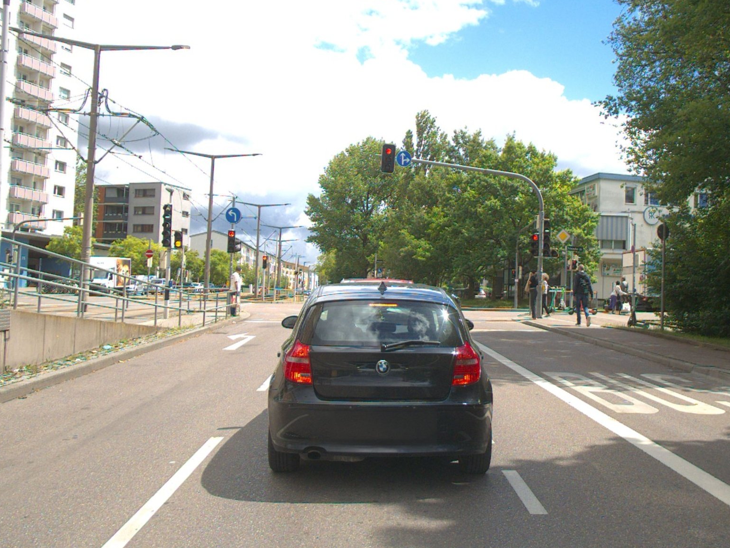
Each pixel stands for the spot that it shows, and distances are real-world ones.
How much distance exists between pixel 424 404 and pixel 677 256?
19.1 meters

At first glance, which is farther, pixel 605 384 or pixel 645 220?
pixel 645 220

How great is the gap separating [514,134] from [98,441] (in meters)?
67.7

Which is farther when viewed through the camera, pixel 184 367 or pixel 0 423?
pixel 184 367

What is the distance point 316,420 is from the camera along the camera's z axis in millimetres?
5331

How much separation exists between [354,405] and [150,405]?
4315 mm

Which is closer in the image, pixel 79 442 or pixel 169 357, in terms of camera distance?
pixel 79 442

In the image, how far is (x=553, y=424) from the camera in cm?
793

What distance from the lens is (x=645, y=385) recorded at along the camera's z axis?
1114 centimetres

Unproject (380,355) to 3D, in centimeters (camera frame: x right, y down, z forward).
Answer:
(11, 54, 530)

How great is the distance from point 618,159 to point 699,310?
5.26 m

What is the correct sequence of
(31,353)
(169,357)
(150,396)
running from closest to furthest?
(150,396) < (31,353) < (169,357)

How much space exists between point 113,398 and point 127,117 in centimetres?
2163

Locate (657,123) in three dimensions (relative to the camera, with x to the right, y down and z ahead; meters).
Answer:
(6.22, -3.05, 15.99)

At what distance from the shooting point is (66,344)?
12.1m

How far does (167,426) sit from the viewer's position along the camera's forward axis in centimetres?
774

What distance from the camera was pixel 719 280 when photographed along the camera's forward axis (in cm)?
2014

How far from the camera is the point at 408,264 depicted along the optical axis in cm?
6789

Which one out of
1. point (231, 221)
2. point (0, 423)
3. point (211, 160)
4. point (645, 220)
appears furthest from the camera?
point (645, 220)

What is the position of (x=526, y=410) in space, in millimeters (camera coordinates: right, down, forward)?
(1872, 1500, 8791)

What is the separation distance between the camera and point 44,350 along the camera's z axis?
1132 cm

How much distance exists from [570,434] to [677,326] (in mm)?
16021

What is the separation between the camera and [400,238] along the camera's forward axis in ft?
231
